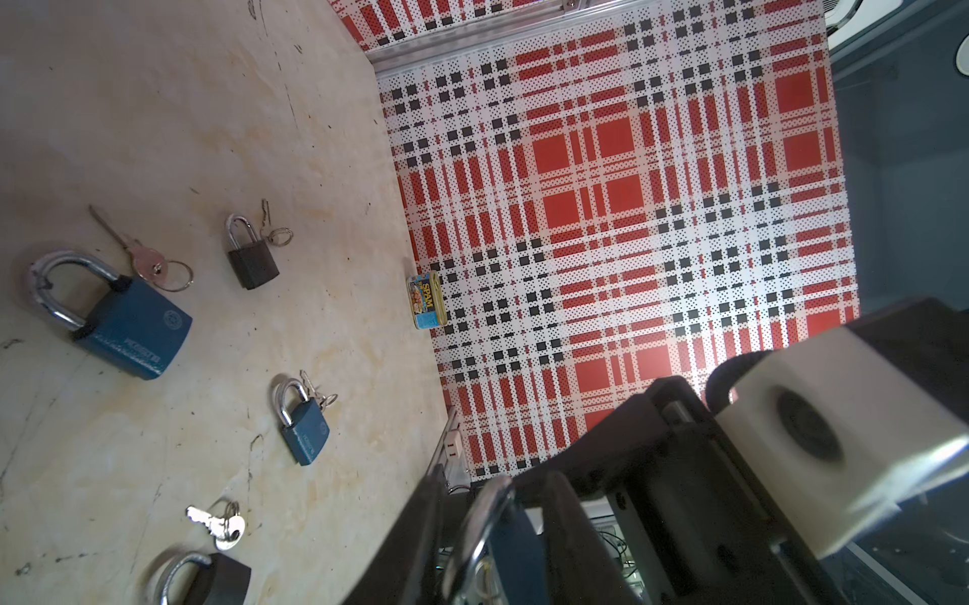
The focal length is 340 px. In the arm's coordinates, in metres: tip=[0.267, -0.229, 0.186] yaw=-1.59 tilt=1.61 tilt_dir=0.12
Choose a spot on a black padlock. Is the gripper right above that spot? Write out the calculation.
Black padlock: at (220, 583)
Spot straight below the gripper: (488, 496)
Offset right in the image ≈ 0.075 m (measured parallel to the ground, though from here the point appears left of the landing spot)
Offset up in the image ≈ 0.058 m (measured parallel to the ground, though from here the point appears below the landing spot)
Image right, in the arm's axes = (cos(yaw), sin(yaw)) = (cos(-1.59), sin(-1.59)) = (-0.019, -1.000)
Image up, in the arm's axes = (-sin(yaw), cos(yaw)) = (1.000, -0.019)
Move = offset right × image right + offset up × image up = 0.075 × (-0.019, -1.000) + 0.058 × (1.000, -0.019) = (0.057, -0.076) m
Goal = tip + move = (0.267, -0.229) + (0.057, -0.076) = (0.324, -0.305) m
Distance to move = √(0.057² + (-0.076)²) = 0.095 m
Lined up (within 0.02 m)? 0.095 ≥ 0.02, so no
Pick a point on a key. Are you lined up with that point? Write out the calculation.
Key: at (227, 528)
Spot straight below the gripper: (488, 496)
Offset right in the image ≈ 0.063 m (measured parallel to the ground, though from here the point appears left of the landing spot)
Offset up in the image ≈ 0.081 m (measured parallel to the ground, though from here the point appears below the landing spot)
Image right, in the arm's axes = (cos(yaw), sin(yaw)) = (cos(-1.59), sin(-1.59)) = (-0.019, -1.000)
Image up, in the arm's axes = (-sin(yaw), cos(yaw)) = (1.000, -0.019)
Move = offset right × image right + offset up × image up = 0.063 × (-0.019, -1.000) + 0.081 × (1.000, -0.019) = (0.080, -0.065) m
Goal = tip + move = (0.267, -0.229) + (0.080, -0.065) = (0.347, -0.294) m
Distance to move = √(0.080² + (-0.065)²) = 0.103 m
Lined up (within 0.02 m)? 0.103 ≥ 0.02, so no
